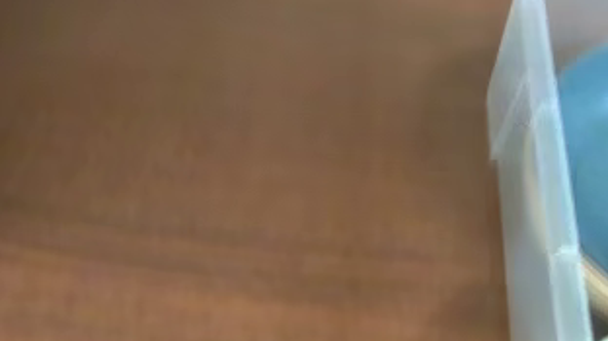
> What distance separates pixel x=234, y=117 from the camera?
About 0.473 m
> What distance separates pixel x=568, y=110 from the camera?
About 0.417 m
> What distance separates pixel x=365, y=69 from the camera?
About 0.503 m
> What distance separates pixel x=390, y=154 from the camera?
About 0.459 m
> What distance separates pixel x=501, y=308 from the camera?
About 0.395 m
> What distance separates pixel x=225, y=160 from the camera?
About 0.451 m
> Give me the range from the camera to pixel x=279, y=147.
About 0.460 m
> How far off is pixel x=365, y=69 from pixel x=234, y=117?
About 0.112 m
